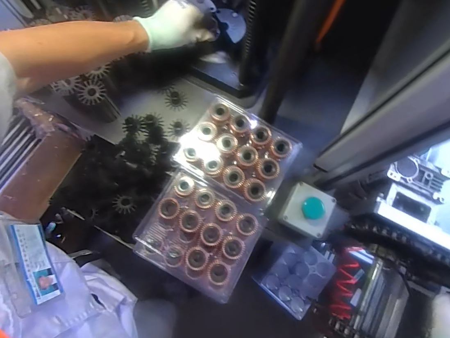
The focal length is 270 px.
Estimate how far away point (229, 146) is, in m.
0.475
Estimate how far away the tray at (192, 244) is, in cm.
50.0
